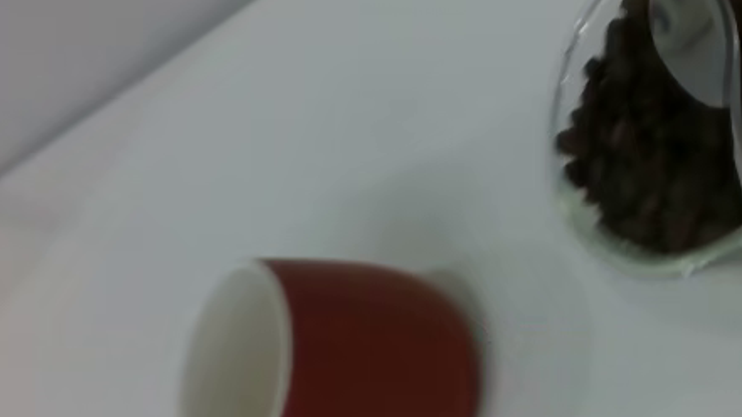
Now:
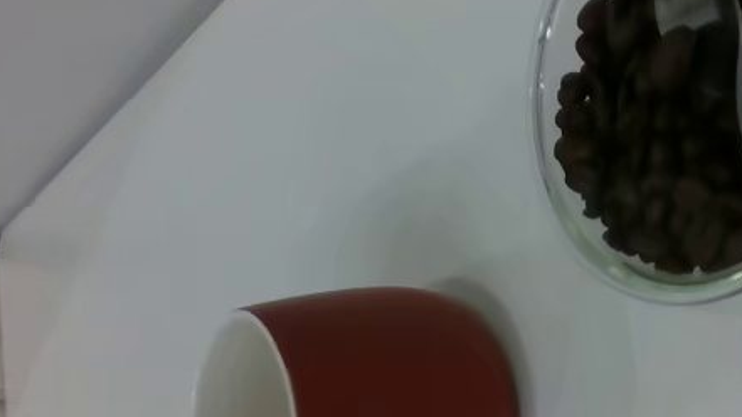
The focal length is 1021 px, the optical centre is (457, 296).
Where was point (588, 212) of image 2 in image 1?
[588, 199]
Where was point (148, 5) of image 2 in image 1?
out of view
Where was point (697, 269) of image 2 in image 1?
[671, 252]
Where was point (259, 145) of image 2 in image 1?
[266, 133]
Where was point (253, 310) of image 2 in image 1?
[259, 261]
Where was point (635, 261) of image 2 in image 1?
[623, 244]
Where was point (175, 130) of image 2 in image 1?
[183, 110]
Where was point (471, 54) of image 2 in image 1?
[484, 74]
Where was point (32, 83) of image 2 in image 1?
[50, 46]
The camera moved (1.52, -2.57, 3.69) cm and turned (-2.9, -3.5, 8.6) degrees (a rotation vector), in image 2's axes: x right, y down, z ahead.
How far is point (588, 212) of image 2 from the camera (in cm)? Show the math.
In image 1: (588, 199)
Lens distortion: small
With the camera's turn undone = (588, 199) rotated by (2.9, 3.5, -8.6) degrees = (633, 122)
Shift in y = 122 - 212 = -90 px
Pixels from centre = 122 - 296 = -174 px
Depth = (focal length * move down - pixels from centre * move ahead) / shift = (1021 * (-2.57) - (-174) * 3.69) / (-90) = (-2623.97 - (-642.06)) / (-90) = -1981.91 / (-90) = 22.0 cm
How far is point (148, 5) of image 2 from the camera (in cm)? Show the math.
In image 1: out of view, so can't triangulate
Depth by eye ~ 55.3 cm
